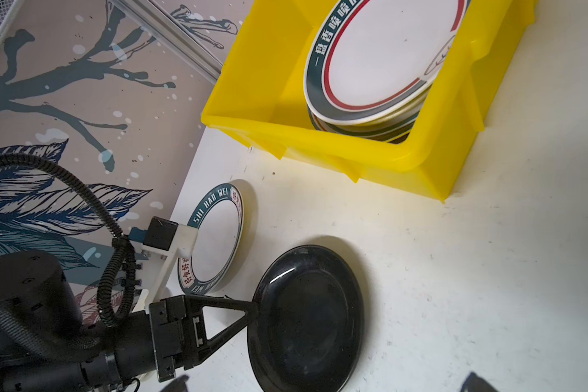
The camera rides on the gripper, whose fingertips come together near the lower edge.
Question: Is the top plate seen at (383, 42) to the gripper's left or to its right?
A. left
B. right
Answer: B

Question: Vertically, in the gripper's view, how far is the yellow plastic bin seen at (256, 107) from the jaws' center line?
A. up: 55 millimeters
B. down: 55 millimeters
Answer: A

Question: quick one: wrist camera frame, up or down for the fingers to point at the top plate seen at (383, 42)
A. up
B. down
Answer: A

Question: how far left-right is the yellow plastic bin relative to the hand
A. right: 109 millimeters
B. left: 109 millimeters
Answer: B

